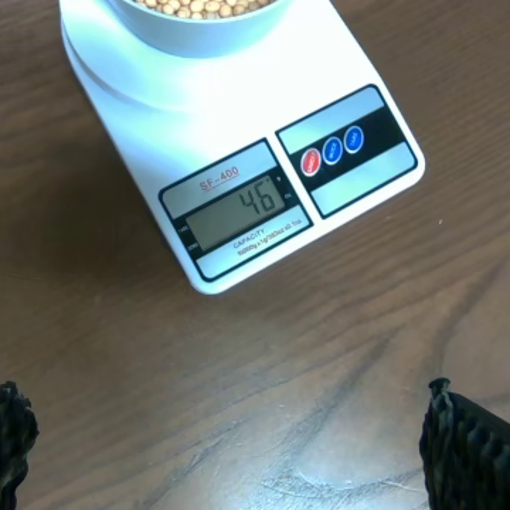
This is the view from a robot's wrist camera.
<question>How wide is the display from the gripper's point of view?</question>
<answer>roughly 0.020 metres</answer>
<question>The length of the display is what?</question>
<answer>I'd say 0.051 metres.</answer>
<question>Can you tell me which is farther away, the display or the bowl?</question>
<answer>Farther: the display</answer>
